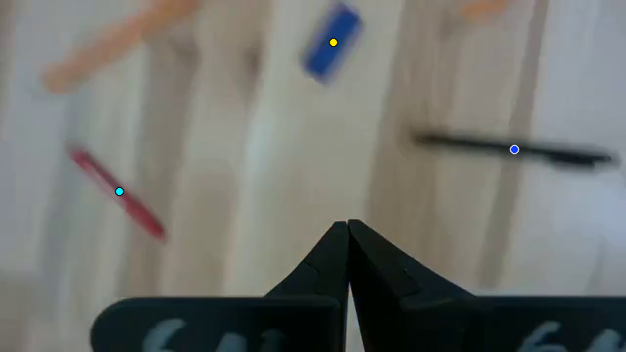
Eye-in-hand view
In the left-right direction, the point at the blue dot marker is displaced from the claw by 12cm right.
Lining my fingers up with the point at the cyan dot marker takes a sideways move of 14cm left.
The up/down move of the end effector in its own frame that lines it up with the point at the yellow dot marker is 7cm up.
